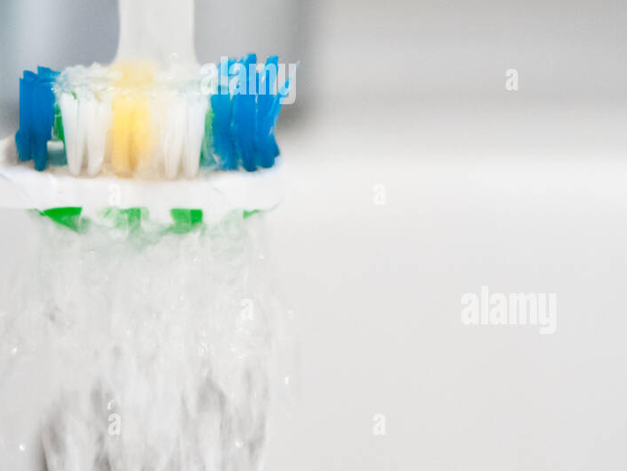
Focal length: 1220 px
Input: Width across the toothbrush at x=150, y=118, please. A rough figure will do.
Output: 1 cm
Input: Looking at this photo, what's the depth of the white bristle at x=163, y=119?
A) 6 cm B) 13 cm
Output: B
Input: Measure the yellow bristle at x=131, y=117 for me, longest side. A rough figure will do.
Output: 1 cm
